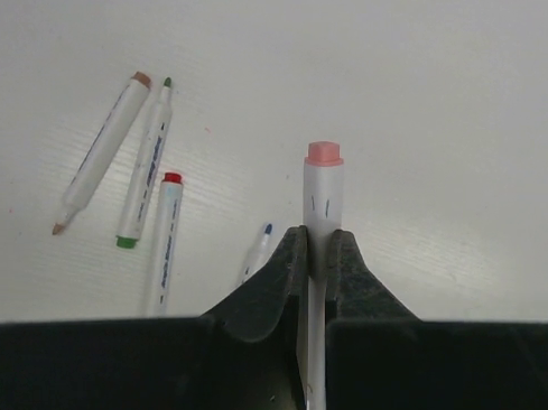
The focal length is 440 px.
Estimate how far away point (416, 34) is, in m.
0.34
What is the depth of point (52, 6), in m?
0.28
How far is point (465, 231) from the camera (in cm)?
33.3
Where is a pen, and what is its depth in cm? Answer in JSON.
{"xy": [139, 194], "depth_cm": 27.2}
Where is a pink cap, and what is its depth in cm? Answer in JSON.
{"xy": [323, 155], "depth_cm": 13.8}
